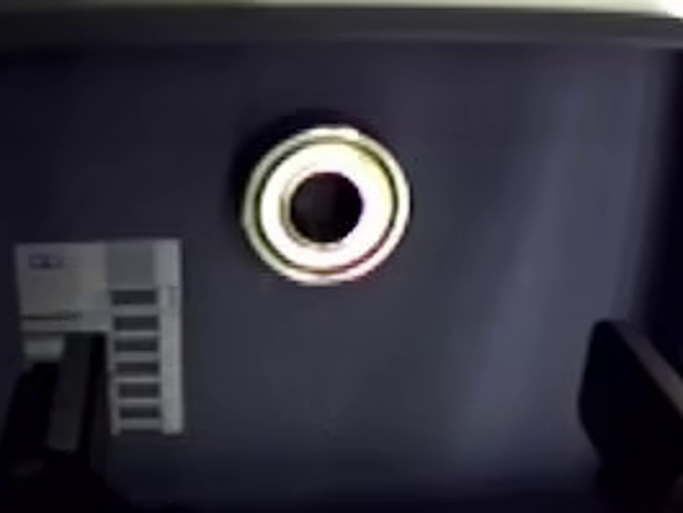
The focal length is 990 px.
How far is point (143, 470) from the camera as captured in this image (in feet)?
0.767

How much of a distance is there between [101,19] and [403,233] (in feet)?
0.264

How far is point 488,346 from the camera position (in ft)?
0.777

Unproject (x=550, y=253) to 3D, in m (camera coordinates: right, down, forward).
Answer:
(0.049, -0.001, 0.230)

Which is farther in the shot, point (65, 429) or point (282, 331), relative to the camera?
point (282, 331)

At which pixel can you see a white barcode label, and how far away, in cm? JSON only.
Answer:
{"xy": [70, 290], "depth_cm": 21.1}

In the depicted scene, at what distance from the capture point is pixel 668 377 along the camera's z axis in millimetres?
152

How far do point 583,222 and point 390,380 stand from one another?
0.193ft

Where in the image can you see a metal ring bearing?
(323, 204)

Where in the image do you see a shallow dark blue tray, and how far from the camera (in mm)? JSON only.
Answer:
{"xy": [537, 261], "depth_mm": 230}

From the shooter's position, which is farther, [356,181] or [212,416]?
[212,416]

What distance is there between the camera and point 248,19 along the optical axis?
187 mm

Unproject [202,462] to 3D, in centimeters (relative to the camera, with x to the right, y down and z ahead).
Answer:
(-3.3, 5.0, 23.6)

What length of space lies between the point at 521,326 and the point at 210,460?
0.082 meters

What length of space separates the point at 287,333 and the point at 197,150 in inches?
1.90

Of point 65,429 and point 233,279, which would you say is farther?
point 233,279

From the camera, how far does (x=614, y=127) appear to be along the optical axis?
22.0cm

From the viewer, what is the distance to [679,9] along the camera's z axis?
8.50 inches

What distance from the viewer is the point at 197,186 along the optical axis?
20.7 centimetres

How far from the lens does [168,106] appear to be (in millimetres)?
199
